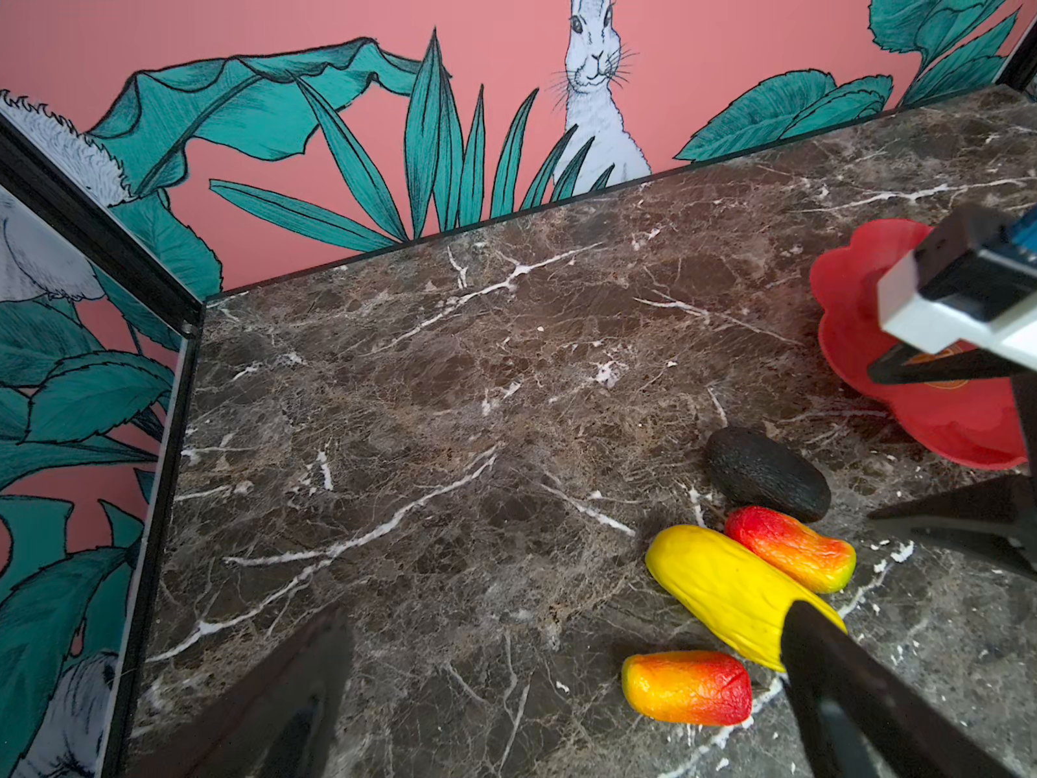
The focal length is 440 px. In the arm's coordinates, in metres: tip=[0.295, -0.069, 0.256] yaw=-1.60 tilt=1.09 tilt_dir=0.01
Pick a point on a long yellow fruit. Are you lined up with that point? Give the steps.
Long yellow fruit: pixel (712, 574)
Going straight down, the gripper lands at: (590, 684)
Error right in the image ≈ 0.082 m
Error up in the image ≈ 0.052 m
Image right, in the arm's axes = (cos(yaw), sin(yaw)) = (cos(-1.60), sin(-1.60)) = (-0.029, -1.000)
Image up, in the arm's axes = (-sin(yaw), cos(yaw)) = (1.000, -0.029)
Move = error right * image right + error up * image up = 0.082 * (-0.029, -1.000) + 0.052 * (1.000, -0.029) = (0.050, -0.084) m
New position = tip + move = (0.295, -0.069) + (0.050, -0.084) = (0.345, -0.153) m
Length of the move = sqrt(0.050^2 + (-0.084)^2) = 0.098 m
Lined up (within 0.02 m)? 0.098 >= 0.02, so no
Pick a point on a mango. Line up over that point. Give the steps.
Mango: pixel (816, 557)
Going straight down, the gripper lands at: (590, 684)
Error right in the image ≈ 0.153 m
Error up in the image ≈ 0.063 m
Image right, in the arm's axes = (cos(yaw), sin(yaw)) = (cos(-1.60), sin(-1.60)) = (-0.029, -1.000)
Image up, in the arm's axes = (-sin(yaw), cos(yaw)) = (1.000, -0.029)
Move = error right * image right + error up * image up = 0.153 * (-0.029, -1.000) + 0.063 * (1.000, -0.029) = (0.059, -0.155) m
New position = tip + move = (0.295, -0.069) + (0.059, -0.155) = (0.354, -0.224) m
Length of the move = sqrt(0.059^2 + (-0.155)^2) = 0.166 m
Lined up already (within 0.02 m)? 0.166 >= 0.02, so no
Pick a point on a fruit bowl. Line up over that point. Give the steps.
Fruit bowl: pixel (958, 417)
Going straight down, the gripper lands at: (590, 684)
Error right in the image ≈ 0.307 m
Error up in the image ≈ 0.166 m
Image right, in the arm's axes = (cos(yaw), sin(yaw)) = (cos(-1.60), sin(-1.60)) = (-0.029, -1.000)
Image up, in the arm's axes = (-sin(yaw), cos(yaw)) = (1.000, -0.029)
Move = error right * image right + error up * image up = 0.307 * (-0.029, -1.000) + 0.166 * (1.000, -0.029) = (0.157, -0.312) m
New position = tip + move = (0.295, -0.069) + (0.157, -0.312) = (0.452, -0.381) m
Length of the move = sqrt(0.157^2 + (-0.312)^2) = 0.349 m
Lined up already (within 0.02 m)? 0.349 >= 0.02, so no
